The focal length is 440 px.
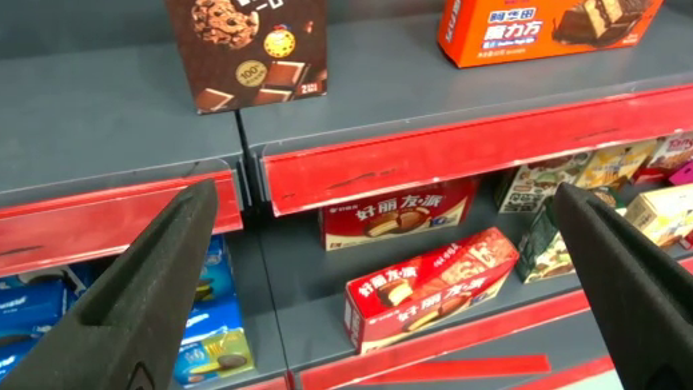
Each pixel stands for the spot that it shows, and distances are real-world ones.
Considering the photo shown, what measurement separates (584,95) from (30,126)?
36.8cm

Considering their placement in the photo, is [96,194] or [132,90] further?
[132,90]

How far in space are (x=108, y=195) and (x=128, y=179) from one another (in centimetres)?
1.5

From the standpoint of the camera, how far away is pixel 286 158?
0.258 meters

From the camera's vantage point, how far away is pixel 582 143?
319 mm

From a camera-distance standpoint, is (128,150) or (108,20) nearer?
(128,150)

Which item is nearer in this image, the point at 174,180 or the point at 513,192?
the point at 174,180

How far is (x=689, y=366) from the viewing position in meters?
0.068

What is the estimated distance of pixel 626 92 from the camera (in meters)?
0.318

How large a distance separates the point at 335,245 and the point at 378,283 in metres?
0.162

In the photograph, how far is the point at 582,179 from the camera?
677 mm

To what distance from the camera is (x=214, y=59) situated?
251mm

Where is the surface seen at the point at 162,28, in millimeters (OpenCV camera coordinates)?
(-145, -131, 350)

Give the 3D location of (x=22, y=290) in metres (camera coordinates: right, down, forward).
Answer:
(-0.353, 0.104, 0.477)

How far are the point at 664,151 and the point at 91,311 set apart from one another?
83.8 cm

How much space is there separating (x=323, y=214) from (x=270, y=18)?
0.411 meters

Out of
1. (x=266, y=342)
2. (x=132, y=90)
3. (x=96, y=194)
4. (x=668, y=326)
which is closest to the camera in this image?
(x=668, y=326)

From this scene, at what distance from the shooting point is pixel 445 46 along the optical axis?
32.8cm

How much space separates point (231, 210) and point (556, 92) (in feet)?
0.768

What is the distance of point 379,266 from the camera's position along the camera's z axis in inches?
26.58

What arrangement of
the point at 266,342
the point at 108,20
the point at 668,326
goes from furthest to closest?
1. the point at 266,342
2. the point at 108,20
3. the point at 668,326

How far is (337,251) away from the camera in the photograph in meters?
0.695

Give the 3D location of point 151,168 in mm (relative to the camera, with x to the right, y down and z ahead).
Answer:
(-109, -14, 247)
